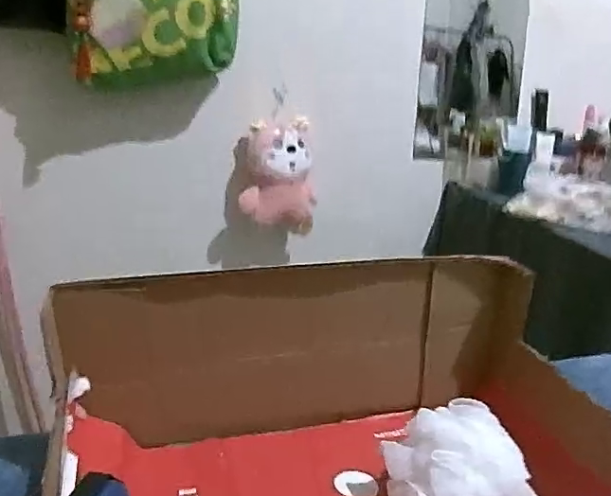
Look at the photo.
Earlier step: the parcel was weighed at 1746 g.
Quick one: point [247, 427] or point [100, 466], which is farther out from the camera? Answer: Point [247, 427].
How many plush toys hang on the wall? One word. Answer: One
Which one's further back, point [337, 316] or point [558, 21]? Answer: Point [558, 21].
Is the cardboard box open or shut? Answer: It is open
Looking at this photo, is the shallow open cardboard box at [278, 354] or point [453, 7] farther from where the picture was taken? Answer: Point [453, 7].
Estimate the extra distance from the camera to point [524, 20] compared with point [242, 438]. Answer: 36.0 inches.
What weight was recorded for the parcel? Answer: 1746 g
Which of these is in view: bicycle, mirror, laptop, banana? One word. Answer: Mirror
